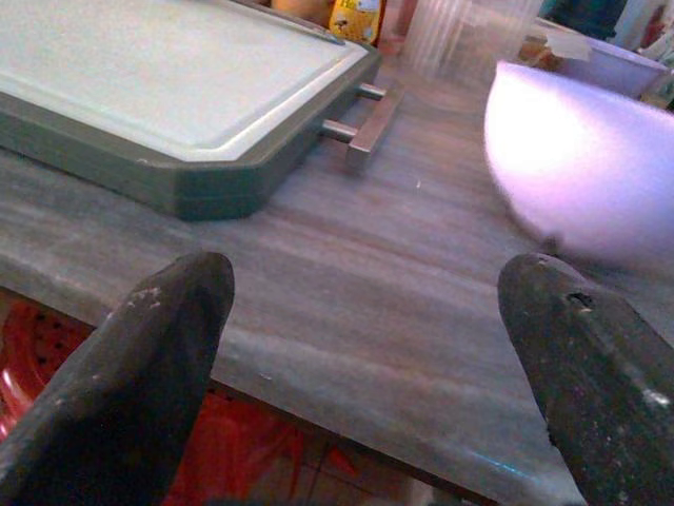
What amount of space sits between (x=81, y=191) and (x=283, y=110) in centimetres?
10.2

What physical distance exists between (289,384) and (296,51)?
0.265 m

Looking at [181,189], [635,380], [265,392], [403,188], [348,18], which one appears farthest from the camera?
[348,18]

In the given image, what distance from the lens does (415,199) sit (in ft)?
0.708

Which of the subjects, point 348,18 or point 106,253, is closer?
point 106,253

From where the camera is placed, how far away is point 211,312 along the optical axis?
85mm

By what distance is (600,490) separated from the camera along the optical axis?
0.208 ft

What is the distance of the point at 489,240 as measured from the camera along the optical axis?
20.3 cm

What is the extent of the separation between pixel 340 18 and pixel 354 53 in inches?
3.12

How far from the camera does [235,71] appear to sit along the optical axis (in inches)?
9.61

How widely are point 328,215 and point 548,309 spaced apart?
0.120 meters

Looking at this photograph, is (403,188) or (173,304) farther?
(403,188)

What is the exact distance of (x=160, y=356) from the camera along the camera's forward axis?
0.209ft

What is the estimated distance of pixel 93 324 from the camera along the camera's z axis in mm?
125

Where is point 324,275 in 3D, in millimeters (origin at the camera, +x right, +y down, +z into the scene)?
(-6, 9, 157)

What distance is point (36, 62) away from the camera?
186mm

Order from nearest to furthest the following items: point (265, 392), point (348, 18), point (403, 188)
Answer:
point (265, 392) → point (403, 188) → point (348, 18)

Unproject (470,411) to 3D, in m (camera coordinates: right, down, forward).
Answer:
(0.038, 0.048, 0.128)

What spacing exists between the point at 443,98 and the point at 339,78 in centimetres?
13.9

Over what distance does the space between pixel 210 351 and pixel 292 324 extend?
5.3 cm

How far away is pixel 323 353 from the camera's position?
13.1 cm

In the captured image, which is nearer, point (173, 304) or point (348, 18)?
point (173, 304)

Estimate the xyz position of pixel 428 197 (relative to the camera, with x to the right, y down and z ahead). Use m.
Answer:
(0.044, -0.028, 0.220)
